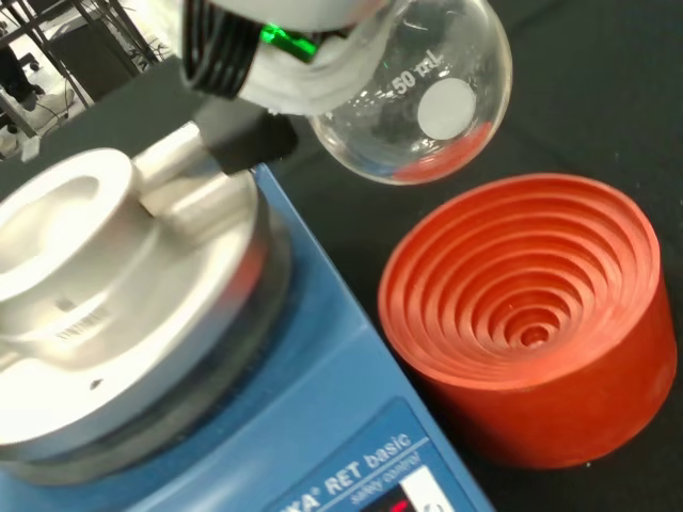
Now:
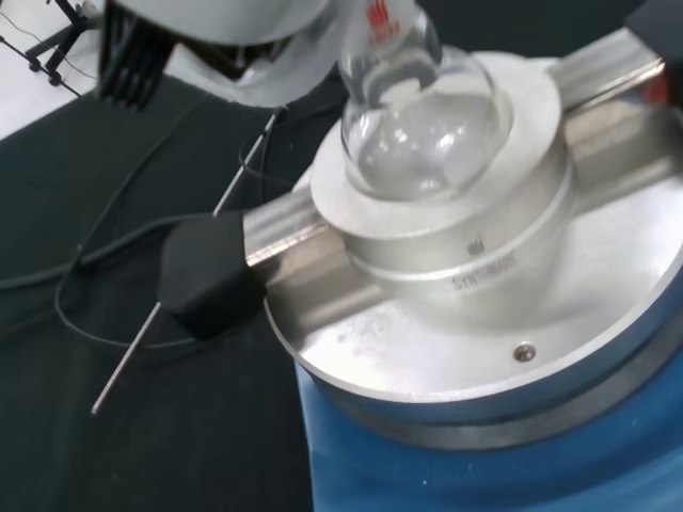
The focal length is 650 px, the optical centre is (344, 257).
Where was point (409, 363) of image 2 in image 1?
[18, 411]
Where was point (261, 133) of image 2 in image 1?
hidden
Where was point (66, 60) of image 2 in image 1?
out of view
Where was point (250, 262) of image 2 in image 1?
out of view
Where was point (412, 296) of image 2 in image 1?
[36, 352]
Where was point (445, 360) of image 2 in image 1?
[45, 403]
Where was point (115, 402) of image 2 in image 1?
out of view
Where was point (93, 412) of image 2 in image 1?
out of view
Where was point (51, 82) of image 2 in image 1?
out of view
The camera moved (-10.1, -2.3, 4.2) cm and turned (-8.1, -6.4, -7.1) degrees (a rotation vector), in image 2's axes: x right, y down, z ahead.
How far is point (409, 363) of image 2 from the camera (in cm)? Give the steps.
In image 1: (18, 411)
Lens distortion: small
With the camera's turn undone = (18, 411) rotated by (8.1, 6.4, 7.1) degrees = (100, 278)
Shift in x = 100 - 409 = -309 px
Pixels from centre = 100 - 344 = -244 px
Depth = (focal length * move right - pixels from centre * move ahead) / shift = (650 * (-10.1) - (-244) * 4.2) / (-309) = (-6565 - (-1024.8)) / (-309) = -5540.2 / (-309) = 17.9 cm
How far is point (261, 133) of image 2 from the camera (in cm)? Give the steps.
In image 1: hidden, so can't triangulate
Depth: about 47.0 cm
